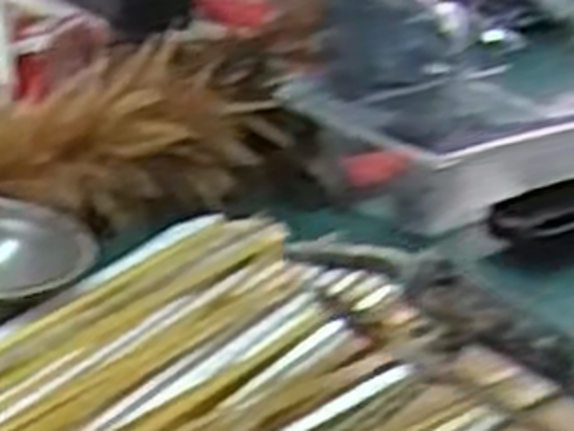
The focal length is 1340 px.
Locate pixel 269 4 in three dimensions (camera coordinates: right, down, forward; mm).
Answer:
(-16, -182, 1175)

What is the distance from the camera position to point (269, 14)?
116.5cm

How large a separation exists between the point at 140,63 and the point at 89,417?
363mm

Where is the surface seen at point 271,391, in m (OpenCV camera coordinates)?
(-0.009, 0.090, 0.698)

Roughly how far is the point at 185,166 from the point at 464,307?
2.180 ft

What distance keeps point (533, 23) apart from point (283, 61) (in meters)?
0.42

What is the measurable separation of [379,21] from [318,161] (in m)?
0.15

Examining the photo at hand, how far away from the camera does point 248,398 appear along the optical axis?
690mm

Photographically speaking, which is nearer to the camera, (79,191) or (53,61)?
(79,191)

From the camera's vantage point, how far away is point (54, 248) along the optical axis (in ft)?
2.69

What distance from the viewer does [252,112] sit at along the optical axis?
3.106 ft

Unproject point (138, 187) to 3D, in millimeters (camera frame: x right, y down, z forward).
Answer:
(-99, -19, 898)

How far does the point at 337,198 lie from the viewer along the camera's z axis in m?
0.98

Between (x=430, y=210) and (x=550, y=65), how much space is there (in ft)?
1.91

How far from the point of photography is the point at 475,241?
3.150ft

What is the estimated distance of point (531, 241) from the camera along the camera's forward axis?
3.135 feet

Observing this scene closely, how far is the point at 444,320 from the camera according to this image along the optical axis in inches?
11.59

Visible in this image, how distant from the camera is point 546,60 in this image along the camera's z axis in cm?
149.4

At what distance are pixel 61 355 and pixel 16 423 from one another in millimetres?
76
